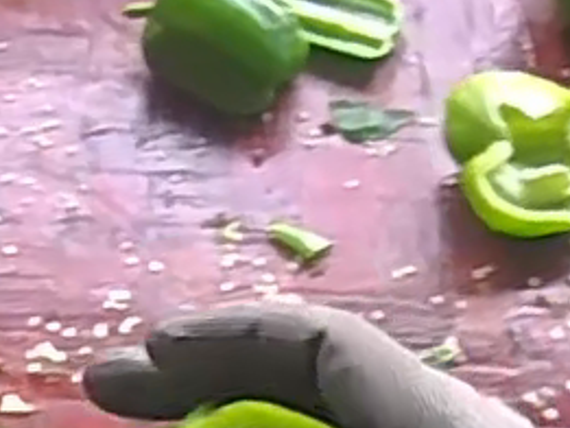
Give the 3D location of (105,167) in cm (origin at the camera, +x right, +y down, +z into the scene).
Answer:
(-8.2, -2.2, 57.0)

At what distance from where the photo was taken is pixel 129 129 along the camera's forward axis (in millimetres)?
588

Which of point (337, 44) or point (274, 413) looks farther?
point (337, 44)

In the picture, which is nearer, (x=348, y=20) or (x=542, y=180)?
(x=542, y=180)

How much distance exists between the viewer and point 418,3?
659mm

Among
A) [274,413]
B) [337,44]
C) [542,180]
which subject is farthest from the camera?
[337,44]

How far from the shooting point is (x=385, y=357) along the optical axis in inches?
11.27

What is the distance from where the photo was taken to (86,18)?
62.7 cm

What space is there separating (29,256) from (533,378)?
217 mm

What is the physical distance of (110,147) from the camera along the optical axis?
0.579 metres

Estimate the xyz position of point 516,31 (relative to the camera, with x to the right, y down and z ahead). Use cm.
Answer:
(12.1, -9.6, 65.3)

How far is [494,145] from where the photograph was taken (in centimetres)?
54.2

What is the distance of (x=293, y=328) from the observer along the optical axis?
295 millimetres

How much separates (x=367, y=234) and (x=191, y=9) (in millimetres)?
133

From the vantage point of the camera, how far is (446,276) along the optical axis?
1.783ft

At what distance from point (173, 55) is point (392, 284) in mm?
152

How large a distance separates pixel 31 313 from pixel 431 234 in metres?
0.177

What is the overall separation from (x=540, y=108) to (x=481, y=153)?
0.041 metres

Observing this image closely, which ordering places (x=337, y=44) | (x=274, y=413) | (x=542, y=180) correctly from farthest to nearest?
(x=337, y=44) > (x=542, y=180) > (x=274, y=413)

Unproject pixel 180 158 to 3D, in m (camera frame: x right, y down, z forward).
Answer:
(-0.049, -0.026, 0.577)

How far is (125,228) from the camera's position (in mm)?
547

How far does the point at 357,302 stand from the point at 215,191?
0.280ft
